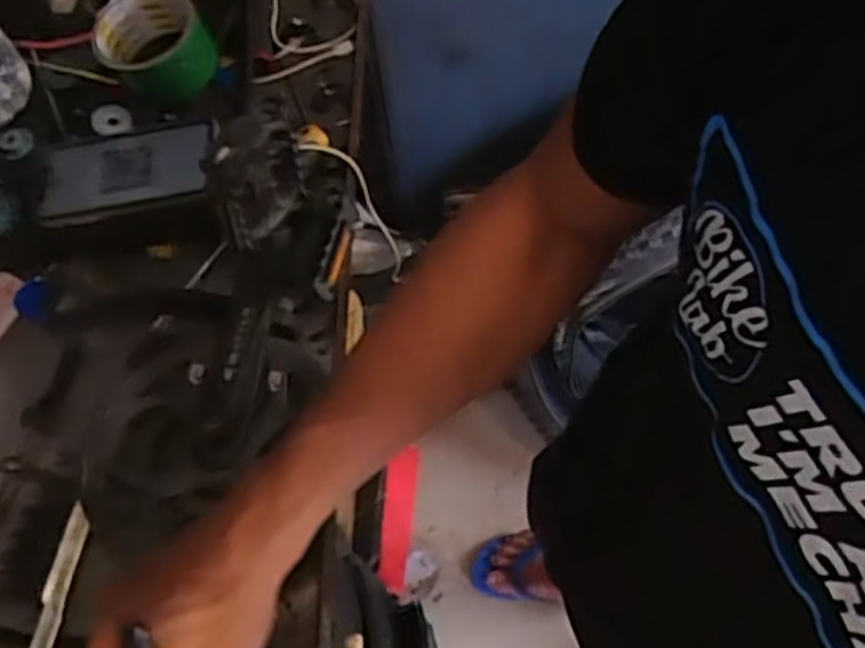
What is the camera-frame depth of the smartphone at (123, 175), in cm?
70.0
